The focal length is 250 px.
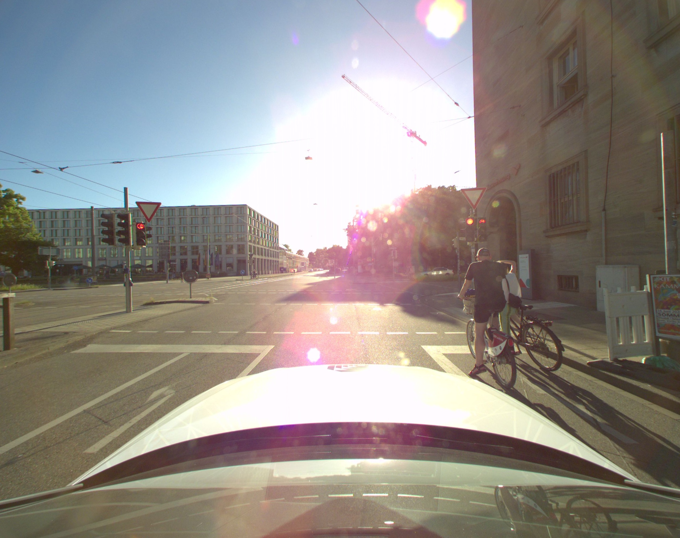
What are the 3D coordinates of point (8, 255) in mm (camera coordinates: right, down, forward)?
(-48486, -1710, 36661)

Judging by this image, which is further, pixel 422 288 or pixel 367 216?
pixel 367 216

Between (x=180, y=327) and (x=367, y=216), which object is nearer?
(x=180, y=327)

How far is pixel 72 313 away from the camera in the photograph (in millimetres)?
9848

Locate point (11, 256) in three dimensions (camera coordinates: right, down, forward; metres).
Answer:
(-46.48, -1.48, 35.48)

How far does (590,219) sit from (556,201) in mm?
1589

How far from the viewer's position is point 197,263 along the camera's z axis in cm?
7631

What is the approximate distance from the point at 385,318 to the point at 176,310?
25.7 feet

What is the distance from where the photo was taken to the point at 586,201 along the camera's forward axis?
25.8ft

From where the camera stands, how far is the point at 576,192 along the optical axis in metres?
8.14

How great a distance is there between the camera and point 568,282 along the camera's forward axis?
8681mm

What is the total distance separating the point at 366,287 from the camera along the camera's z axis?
66.5 feet

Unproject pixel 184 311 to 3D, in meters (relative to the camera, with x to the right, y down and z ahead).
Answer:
(-5.90, 1.59, 9.35)

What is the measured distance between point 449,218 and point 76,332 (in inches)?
1770

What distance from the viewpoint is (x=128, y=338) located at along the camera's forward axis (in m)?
5.94

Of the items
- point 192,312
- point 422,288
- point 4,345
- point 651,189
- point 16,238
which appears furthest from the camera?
point 16,238

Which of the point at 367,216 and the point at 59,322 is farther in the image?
the point at 367,216

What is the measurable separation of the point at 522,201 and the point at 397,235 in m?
32.1

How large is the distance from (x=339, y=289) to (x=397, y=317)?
10470 millimetres

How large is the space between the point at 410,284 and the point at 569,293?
14.0 meters

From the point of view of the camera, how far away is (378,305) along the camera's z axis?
10862mm

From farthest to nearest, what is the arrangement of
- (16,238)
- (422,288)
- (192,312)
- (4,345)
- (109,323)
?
(16,238) > (422,288) > (192,312) > (109,323) > (4,345)

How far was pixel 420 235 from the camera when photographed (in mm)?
42026
